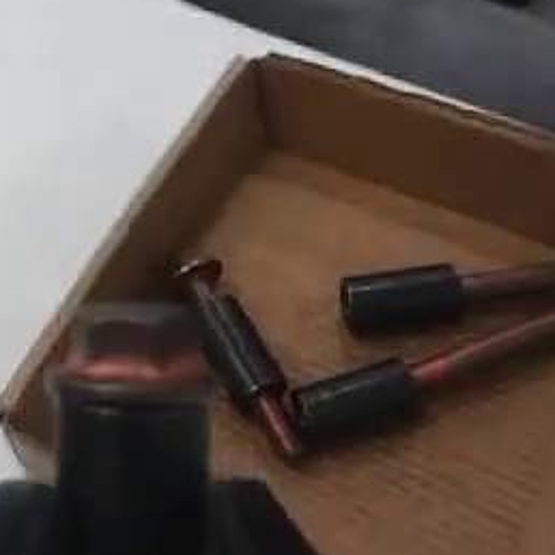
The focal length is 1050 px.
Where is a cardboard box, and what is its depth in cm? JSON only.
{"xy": [476, 525], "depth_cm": 29.3}
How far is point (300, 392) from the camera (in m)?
0.305
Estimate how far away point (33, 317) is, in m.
0.350
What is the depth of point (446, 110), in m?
0.336
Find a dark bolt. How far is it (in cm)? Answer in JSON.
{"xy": [242, 360], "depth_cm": 31.3}
